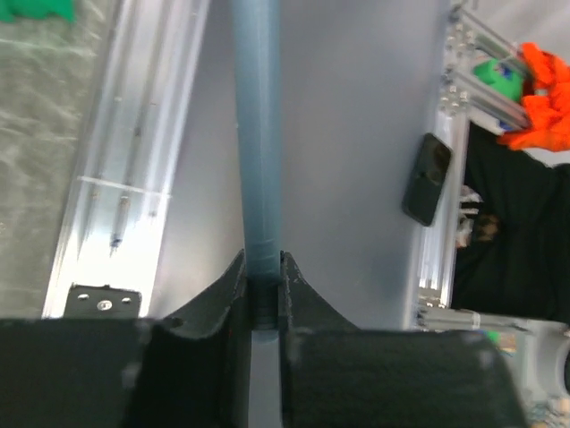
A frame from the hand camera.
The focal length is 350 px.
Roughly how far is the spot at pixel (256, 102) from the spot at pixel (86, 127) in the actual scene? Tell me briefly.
Close to 33 cm.

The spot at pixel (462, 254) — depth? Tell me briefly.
87 cm or so.

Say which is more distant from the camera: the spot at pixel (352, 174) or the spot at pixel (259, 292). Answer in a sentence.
My answer is the spot at pixel (352, 174).

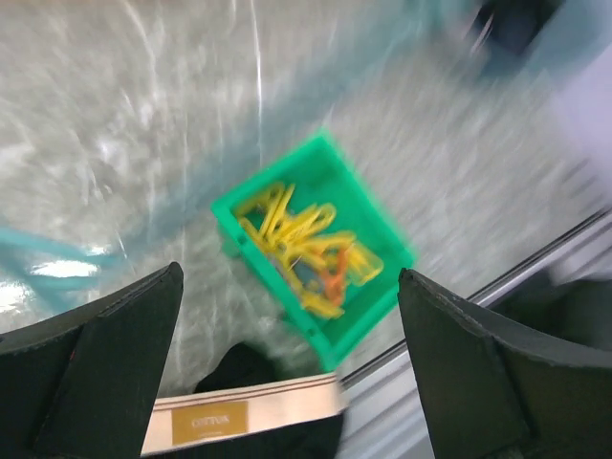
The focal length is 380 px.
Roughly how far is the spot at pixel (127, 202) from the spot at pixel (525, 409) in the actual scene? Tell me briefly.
Close to 34 cm.

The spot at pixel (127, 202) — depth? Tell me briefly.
33 cm or so.

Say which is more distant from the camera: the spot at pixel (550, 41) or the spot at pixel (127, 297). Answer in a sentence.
My answer is the spot at pixel (550, 41).

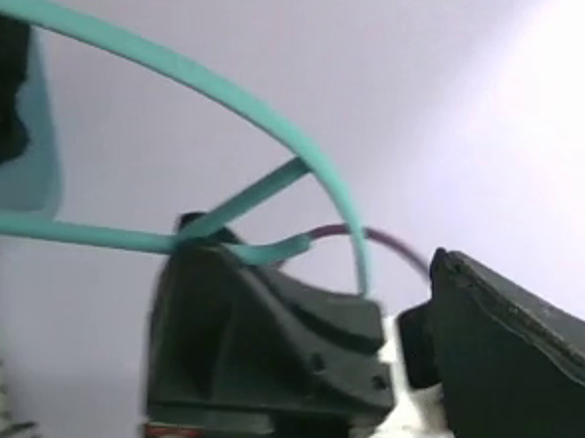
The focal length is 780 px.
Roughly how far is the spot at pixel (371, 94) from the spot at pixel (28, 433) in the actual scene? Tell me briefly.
Close to 54 cm.

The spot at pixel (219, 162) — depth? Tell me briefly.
90 cm or so.

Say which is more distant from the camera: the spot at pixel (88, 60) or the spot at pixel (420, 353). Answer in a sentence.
My answer is the spot at pixel (88, 60).

